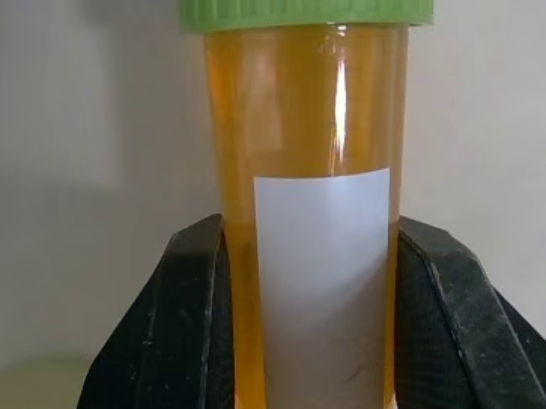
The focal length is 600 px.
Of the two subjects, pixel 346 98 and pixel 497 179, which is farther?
pixel 497 179

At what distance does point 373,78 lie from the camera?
0.08 m

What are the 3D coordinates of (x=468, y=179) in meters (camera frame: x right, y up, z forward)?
(0.034, 0.004, 0.105)

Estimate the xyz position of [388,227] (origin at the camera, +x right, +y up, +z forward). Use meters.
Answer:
(0.016, -0.003, 0.084)

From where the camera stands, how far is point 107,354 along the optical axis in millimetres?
66

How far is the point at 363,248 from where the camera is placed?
81 millimetres

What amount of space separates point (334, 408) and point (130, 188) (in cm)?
5.2

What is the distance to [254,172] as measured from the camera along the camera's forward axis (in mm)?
79

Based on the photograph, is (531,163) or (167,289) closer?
(167,289)

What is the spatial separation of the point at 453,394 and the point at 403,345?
0.02 metres

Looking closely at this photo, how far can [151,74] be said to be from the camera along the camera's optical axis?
0.337 ft

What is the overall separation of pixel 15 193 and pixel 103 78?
27 mm

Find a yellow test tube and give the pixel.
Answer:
[304, 77]

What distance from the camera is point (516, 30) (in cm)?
9.9

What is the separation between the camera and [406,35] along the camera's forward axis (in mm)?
81

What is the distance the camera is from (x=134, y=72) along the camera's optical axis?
0.10m

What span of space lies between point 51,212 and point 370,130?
6.3cm

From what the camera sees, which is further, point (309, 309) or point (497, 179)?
point (497, 179)
